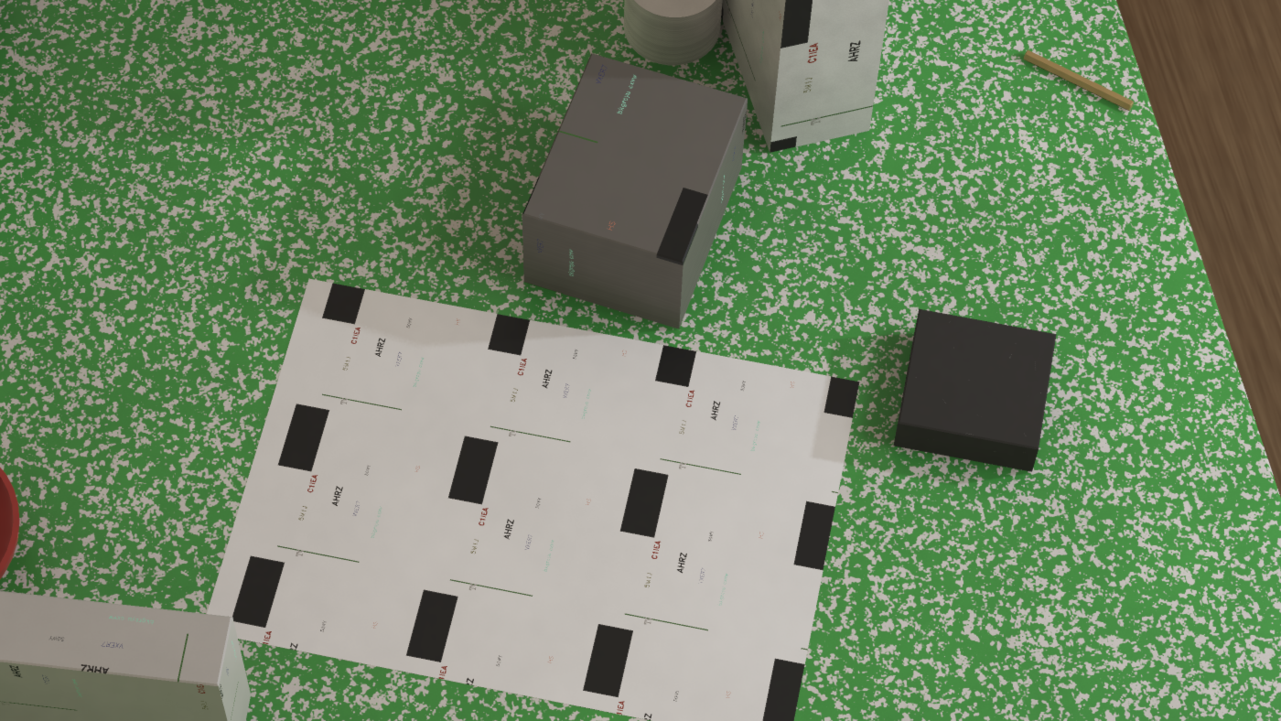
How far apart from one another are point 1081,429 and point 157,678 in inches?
19.60

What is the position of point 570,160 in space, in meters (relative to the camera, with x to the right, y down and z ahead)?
(-0.036, -0.104, 1.546)

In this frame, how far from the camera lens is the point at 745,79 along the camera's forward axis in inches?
64.98

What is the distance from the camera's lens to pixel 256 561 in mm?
1503

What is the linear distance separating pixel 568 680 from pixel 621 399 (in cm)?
16.1

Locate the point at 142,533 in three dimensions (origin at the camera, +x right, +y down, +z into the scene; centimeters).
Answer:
(-25.2, 8.8, 151.0)

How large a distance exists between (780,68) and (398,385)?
260mm

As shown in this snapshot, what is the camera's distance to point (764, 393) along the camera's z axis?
1557 millimetres

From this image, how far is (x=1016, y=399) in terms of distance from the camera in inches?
60.18

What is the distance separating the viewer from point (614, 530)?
151.6 cm

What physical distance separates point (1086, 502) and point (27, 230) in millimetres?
579

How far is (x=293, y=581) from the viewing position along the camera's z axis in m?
1.50

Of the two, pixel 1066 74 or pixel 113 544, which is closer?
pixel 113 544

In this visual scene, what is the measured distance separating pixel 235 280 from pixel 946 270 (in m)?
0.38

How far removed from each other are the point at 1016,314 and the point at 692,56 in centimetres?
23.5

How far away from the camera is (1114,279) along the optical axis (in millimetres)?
1596

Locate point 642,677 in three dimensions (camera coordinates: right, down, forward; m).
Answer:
(0.001, 0.157, 1.476)

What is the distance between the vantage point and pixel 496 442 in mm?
1539

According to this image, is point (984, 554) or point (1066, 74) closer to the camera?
point (984, 554)

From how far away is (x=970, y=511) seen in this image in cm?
152.5
